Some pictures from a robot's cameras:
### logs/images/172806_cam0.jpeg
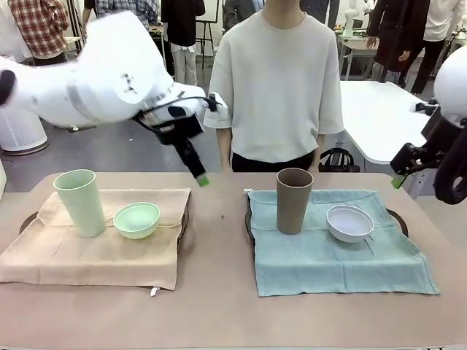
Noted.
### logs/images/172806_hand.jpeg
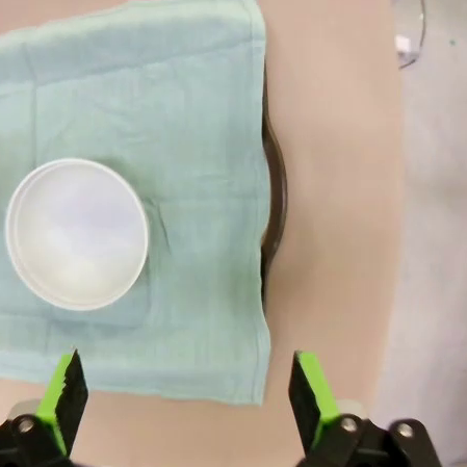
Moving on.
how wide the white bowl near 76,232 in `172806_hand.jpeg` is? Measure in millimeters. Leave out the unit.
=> 117
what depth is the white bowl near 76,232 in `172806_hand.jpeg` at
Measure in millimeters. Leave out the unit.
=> 312
